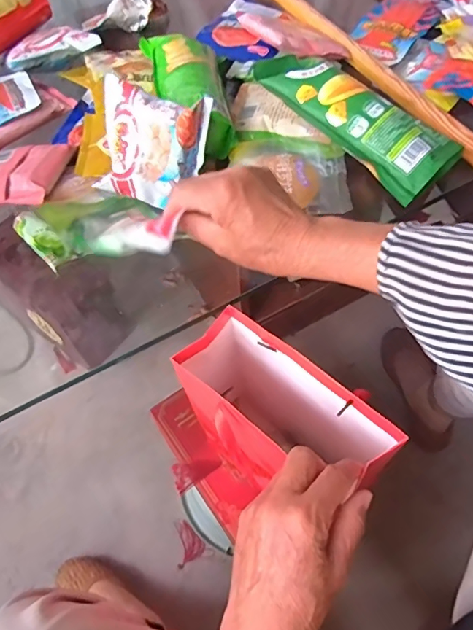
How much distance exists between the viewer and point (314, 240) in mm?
339

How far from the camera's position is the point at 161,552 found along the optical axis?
0.758 metres

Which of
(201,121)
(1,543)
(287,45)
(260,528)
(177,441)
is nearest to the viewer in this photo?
(260,528)

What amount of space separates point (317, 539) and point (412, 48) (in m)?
0.633

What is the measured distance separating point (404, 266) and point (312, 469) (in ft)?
0.518

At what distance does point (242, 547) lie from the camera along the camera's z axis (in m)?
0.329

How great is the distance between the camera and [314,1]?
1.116 meters

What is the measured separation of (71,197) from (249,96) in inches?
9.86

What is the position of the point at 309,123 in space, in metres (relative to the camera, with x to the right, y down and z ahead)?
(0.080, -0.211, 0.521)

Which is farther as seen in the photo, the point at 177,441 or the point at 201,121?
the point at 177,441

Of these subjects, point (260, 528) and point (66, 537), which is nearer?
point (260, 528)

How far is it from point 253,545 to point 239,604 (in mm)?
35

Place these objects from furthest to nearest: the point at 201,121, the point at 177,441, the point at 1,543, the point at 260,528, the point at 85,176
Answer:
the point at 1,543
the point at 177,441
the point at 85,176
the point at 201,121
the point at 260,528

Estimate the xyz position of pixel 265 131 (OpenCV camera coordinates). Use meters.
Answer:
(0.033, -0.208, 0.538)

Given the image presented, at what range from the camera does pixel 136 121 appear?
45.4 cm

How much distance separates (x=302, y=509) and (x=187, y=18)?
1060 mm

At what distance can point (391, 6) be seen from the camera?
695 mm

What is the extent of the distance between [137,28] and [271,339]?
1.805ft

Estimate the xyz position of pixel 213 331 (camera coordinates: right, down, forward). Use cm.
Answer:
(-2.2, 1.5, 44.7)

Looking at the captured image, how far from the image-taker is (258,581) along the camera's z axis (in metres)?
0.306

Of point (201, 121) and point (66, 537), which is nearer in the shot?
point (201, 121)

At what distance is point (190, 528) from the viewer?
2.550 ft

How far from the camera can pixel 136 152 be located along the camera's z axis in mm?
462
